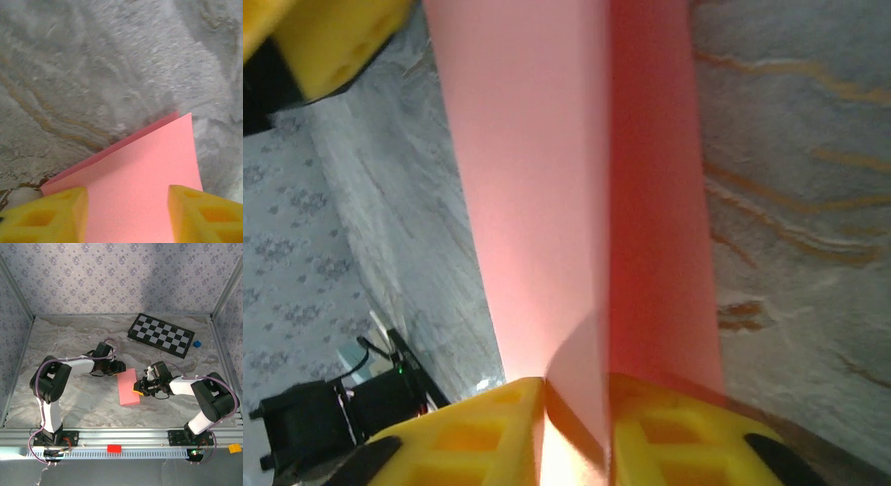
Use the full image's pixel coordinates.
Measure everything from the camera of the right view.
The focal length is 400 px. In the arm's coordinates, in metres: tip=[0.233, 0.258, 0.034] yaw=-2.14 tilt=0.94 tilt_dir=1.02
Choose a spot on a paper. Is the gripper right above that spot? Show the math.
Paper: at (537, 173)
Where the gripper would land: (574, 391)
Gap right in the image ≈ -0.036 m
Gap up in the image ≈ 0.043 m
Image right, in the arm's axes = (cos(yaw), sin(yaw)) = (cos(-2.14), sin(-2.14)) = (-0.539, -0.842)
Image up, in the arm's axes = (-sin(yaw), cos(yaw)) = (0.842, -0.539)
Move = gap right · image right + gap up · image up = -0.036 · (-0.539, -0.842) + 0.043 · (0.842, -0.539) = (0.056, 0.007) m
Goal = tip + move = (0.233, 0.258) + (0.056, 0.007) = (0.289, 0.265) m
Length of the move = √(0.056² + 0.007²) = 0.056 m
Lined up (within 0.02 m)? 0.056 ≥ 0.02, so no
